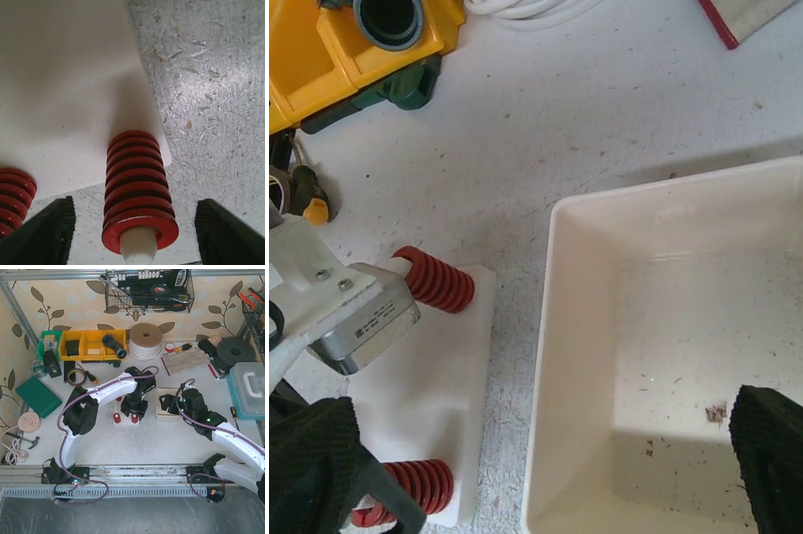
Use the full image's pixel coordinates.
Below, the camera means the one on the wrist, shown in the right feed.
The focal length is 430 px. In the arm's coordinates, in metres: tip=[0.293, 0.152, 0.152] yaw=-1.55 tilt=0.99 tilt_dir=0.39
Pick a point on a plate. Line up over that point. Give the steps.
Plate: at (429, 390)
Going straight down, the gripper lands at: (683, 439)
Gap right in the image ≈ -0.160 m
Gap up in the image ≈ 0.033 m
Image right, in the arm's axes = (cos(yaw), sin(yaw)) = (cos(-1.55), sin(-1.55)) = (0.021, -1.000)
Image up, in the arm's axes = (-sin(yaw), cos(yaw)) = (1.000, 0.021)
Move = gap right × image right + gap up × image up = -0.160 × (0.021, -1.000) + 0.033 × (1.000, 0.021) = (0.030, 0.161) m
New position = tip + move = (0.293, 0.152) + (0.030, 0.161) = (0.323, 0.313) m
Distance to move = √(0.030² + 0.161²) = 0.164 m
Lined up before the move (within 0.02 m)? 0.164 ≥ 0.02, so no
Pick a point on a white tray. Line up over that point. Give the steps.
White tray: at (557, 367)
Going straight down, the gripper lands at: (683, 439)
Gap right in the image ≈ -0.038 m
Gap up in the image ≈ 0.029 m
Image right, in the arm's axes = (cos(yaw), sin(yaw)) = (cos(-1.55), sin(-1.55)) = (0.021, -1.000)
Image up, in the arm's axes = (-sin(yaw), cos(yaw)) = (1.000, 0.021)
Move = gap right × image right + gap up × image up = -0.038 × (0.021, -1.000) + 0.029 × (1.000, 0.021) = (0.028, 0.039) m
New position = tip + move = (0.293, 0.152) + (0.028, 0.039) = (0.321, 0.191) m
Distance to move = √(0.028² + 0.039²) = 0.048 m
Lined up before the move (within 0.02 m)? 0.048 ≥ 0.02, so no
